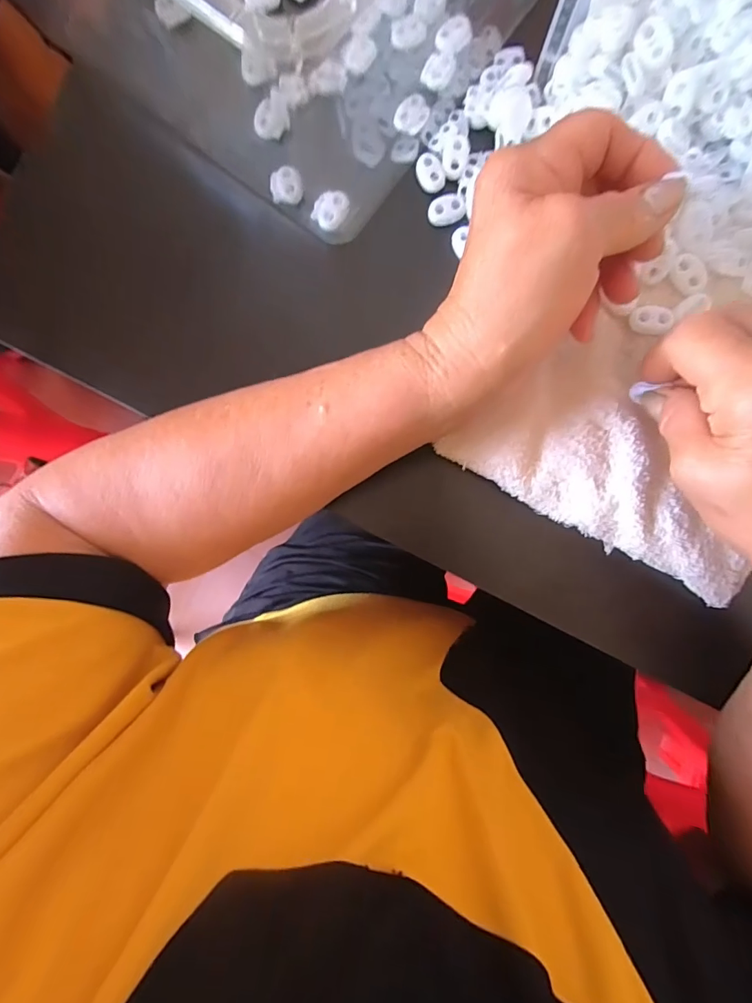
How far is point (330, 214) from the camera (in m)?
0.270
